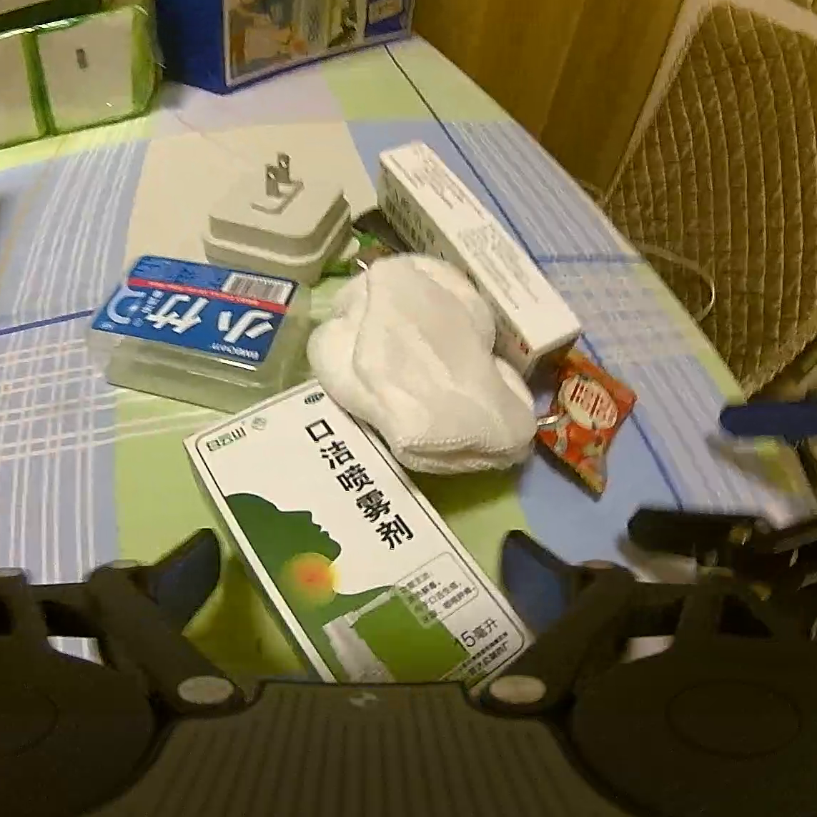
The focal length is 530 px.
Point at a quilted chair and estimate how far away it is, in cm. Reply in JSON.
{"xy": [756, 191], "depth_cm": 51.4}
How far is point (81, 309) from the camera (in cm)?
23.3
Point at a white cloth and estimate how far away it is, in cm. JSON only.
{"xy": [427, 377], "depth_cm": 16.0}
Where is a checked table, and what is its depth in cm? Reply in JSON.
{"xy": [20, 412], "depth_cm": 19.7}
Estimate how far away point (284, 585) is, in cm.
13.9
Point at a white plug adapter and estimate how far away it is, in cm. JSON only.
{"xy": [274, 234], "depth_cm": 23.4}
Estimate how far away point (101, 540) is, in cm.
17.2
